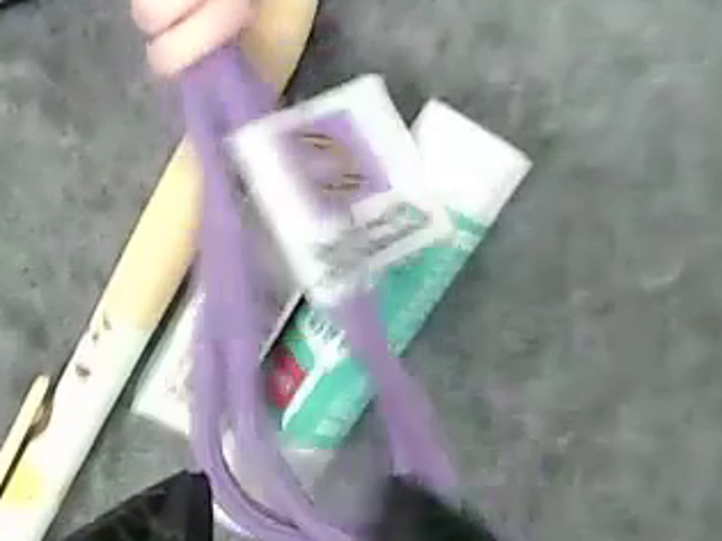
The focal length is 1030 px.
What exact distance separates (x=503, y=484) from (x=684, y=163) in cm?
6.8

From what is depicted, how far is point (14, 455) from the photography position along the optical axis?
185 millimetres

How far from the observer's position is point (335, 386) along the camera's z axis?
0.563ft

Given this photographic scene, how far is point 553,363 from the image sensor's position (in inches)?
7.61

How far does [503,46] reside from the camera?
0.176 metres

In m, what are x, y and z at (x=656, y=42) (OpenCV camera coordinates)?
(0.049, -0.038, 0.178)

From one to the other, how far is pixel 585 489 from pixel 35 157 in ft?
0.393

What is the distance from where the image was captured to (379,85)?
6.46 inches

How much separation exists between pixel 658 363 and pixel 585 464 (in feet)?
0.078

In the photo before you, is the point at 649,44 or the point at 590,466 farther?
the point at 590,466

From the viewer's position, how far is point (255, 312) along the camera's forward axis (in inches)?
6.58

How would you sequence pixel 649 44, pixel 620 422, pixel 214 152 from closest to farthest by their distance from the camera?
1. pixel 214 152
2. pixel 649 44
3. pixel 620 422

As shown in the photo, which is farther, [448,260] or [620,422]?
[620,422]

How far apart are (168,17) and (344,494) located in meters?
0.096

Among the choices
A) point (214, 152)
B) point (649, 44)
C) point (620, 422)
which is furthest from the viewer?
point (620, 422)

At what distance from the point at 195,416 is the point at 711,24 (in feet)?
0.352

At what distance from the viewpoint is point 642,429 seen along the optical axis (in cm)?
19.9

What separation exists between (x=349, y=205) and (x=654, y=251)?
64 millimetres

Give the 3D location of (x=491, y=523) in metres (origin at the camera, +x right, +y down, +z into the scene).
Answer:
(0.026, 0.050, 0.202)

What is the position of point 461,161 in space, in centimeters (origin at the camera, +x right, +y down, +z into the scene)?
(1.5, -1.7, 16.2)

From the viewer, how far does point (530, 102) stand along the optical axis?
17.9 cm

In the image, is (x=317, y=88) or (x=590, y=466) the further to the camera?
(x=590, y=466)

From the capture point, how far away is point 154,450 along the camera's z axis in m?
0.192
